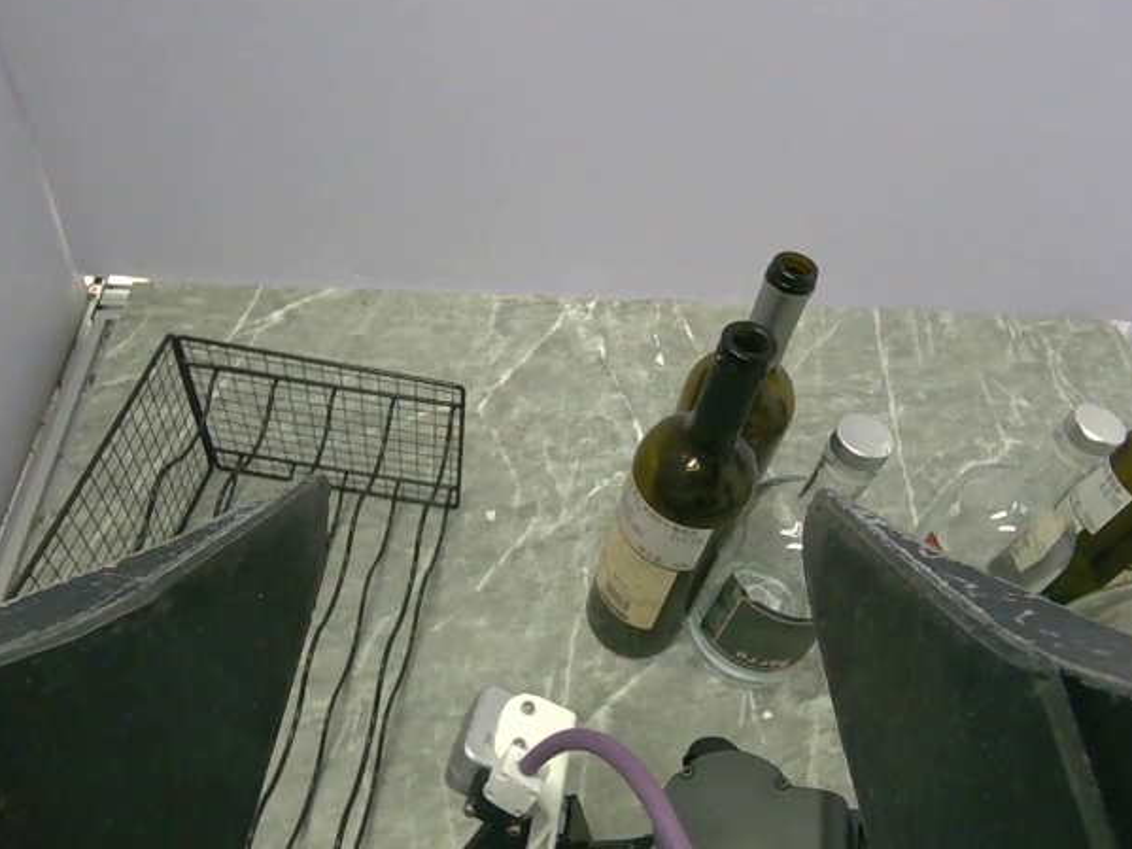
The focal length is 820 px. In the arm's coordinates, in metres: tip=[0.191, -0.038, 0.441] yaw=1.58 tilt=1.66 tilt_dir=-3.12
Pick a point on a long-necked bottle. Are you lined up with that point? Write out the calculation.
Long-necked bottle: pixel (792, 271)
Going straight down, the gripper lands: below the picture
Gap right in the picture ≈ 0.143 m
Gap up in the picture ≈ 0.282 m
Picture right, in the arm's axes = (cos(yaw), sin(yaw)) = (cos(1.58), sin(1.58)) = (-0.009, 1.000)
Picture up, in the arm's axes = (-sin(yaw), cos(yaw)) = (-1.000, -0.009)
Move = gap right · picture right + gap up · picture up = 0.143 · (-0.009, 1.000) + 0.282 · (-1.000, -0.009) = (-0.283, 0.140) m
Goal = tip + move = (0.191, -0.038) + (-0.283, 0.140) = (-0.092, 0.102) m
Length of the move = √((-0.283)² + 0.140²) = 0.316 m
Lined up (within 0.02 m)? 0.316 ≥ 0.02, so no
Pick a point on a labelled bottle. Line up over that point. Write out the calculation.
Labelled bottle: pixel (753, 632)
Going straight down, the gripper lands: below the picture
Gap right in the picture ≈ 0.178 m
Gap up in the picture ≈ 0.176 m
Picture right, in the arm's axes = (cos(yaw), sin(yaw)) = (cos(1.58), sin(1.58)) = (-0.009, 1.000)
Picture up, in the arm's axes = (-sin(yaw), cos(yaw)) = (-1.000, -0.009)
Move = gap right · picture right + gap up · picture up = 0.178 · (-0.009, 1.000) + 0.176 · (-1.000, -0.009) = (-0.178, 0.176) m
Goal = tip + move = (0.191, -0.038) + (-0.178, 0.176) = (0.013, 0.138) m
Length of the move = √((-0.178)² + 0.176²) = 0.250 m
Lined up before the move (within 0.02 m)? 0.250 ≥ 0.02, so no
